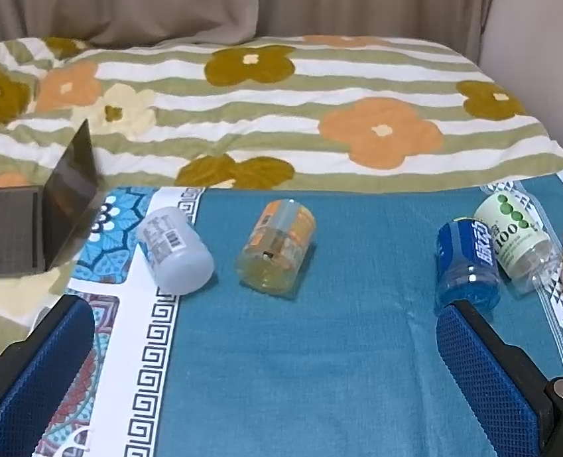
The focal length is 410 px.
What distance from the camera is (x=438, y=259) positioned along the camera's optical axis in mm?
403

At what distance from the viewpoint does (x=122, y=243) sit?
459 mm

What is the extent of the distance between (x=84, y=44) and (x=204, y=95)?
0.755 metres

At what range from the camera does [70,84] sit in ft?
3.624

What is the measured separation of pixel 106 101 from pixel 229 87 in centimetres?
36.0

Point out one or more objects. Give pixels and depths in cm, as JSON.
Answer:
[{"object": "flowered bedspread", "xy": [270, 101], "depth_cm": 100.4}, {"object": "open laptop", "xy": [25, 214], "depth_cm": 74.5}, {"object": "table", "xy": [304, 407], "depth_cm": 33.2}]

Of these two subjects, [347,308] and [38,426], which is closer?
[38,426]

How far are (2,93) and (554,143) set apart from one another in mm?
1603

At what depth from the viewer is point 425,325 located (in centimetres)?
38.5

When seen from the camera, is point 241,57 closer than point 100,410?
No

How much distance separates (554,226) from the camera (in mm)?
470

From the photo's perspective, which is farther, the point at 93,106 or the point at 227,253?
the point at 93,106

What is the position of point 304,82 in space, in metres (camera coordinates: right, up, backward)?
(0.064, 0.396, -1.058)

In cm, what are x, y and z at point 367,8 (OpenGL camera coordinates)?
(32.6, 80.3, -132.5)

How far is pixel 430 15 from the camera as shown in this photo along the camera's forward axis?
4.359 ft

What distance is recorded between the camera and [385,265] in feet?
1.440

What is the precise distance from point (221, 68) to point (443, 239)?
92.1 cm

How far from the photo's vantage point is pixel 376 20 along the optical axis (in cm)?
135.5
